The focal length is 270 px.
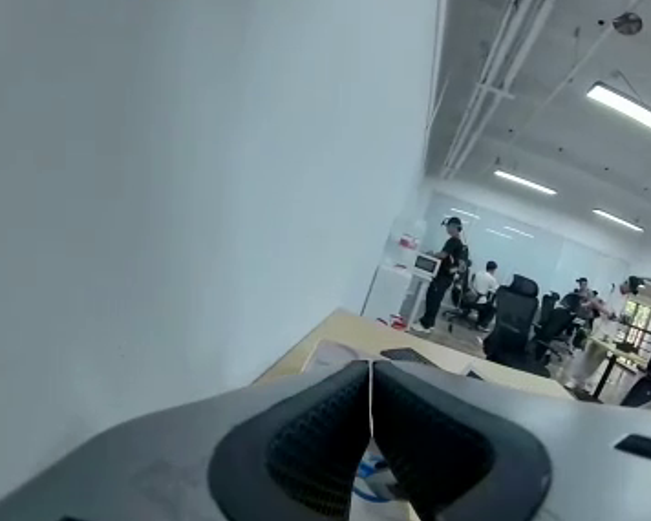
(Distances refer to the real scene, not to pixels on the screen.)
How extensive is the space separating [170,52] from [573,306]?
3.13m

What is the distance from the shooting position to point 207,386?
38.1 cm

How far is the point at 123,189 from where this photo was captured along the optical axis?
174 millimetres

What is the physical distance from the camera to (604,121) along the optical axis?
7.606 feet

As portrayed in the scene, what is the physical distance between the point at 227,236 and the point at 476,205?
492.4cm

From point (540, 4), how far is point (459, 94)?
7.681ft

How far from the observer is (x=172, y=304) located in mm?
267

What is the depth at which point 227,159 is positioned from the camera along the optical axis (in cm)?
26.3

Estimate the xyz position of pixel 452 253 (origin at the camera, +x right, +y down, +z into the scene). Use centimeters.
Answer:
(169.6, -7.6, 346.9)

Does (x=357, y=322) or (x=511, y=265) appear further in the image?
(x=511, y=265)

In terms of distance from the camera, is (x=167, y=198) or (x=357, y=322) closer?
(x=167, y=198)

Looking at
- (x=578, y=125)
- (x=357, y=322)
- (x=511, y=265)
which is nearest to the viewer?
(x=357, y=322)

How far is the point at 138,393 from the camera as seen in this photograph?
251mm

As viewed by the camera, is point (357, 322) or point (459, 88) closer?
point (357, 322)

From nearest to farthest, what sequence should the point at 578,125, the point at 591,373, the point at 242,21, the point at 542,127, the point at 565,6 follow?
1. the point at 242,21
2. the point at 565,6
3. the point at 591,373
4. the point at 578,125
5. the point at 542,127

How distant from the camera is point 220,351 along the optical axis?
1.262ft

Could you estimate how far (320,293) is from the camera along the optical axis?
0.81 metres

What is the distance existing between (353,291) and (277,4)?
1337 millimetres

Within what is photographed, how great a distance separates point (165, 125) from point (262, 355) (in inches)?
18.18

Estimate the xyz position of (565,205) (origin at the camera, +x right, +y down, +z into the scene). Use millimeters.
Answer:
(4218, -884, 3753)

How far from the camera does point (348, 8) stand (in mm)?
320

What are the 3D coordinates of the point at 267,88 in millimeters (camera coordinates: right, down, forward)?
(-67, -183, 266)

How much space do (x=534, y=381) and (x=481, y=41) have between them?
10.253ft
